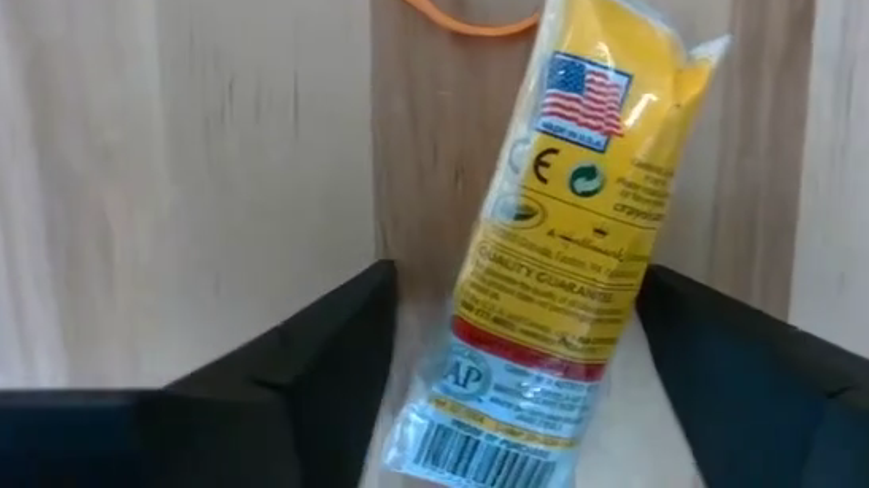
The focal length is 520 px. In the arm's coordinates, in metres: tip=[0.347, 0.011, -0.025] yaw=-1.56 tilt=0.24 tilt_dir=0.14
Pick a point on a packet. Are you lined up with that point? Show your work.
Packet: pixel (574, 218)
Going straight down, the gripper lands at: (521, 295)
Offset right in the picture ≈ 0.007 m
Offset up in the picture ≈ 0.019 m
Picture right, in the arm's axes = (cos(yaw), sin(yaw)) = (cos(-1.56), sin(-1.56)) = (0.011, -1.000)
Picture up, in the arm's axes = (-sin(yaw), cos(yaw)) = (1.000, 0.011)
Move = offset right × picture right + offset up × picture up = 0.007 × (0.011, -1.000) + 0.019 × (1.000, 0.011) = (0.019, -0.007) m
New position = tip + move = (0.347, 0.011) + (0.019, -0.007) = (0.366, 0.004) m
Distance to move = √(0.019² + (-0.007)²) = 0.02025 m
Lined up (within 0.02 m)? 0.02025 ≥ 0.02, so no
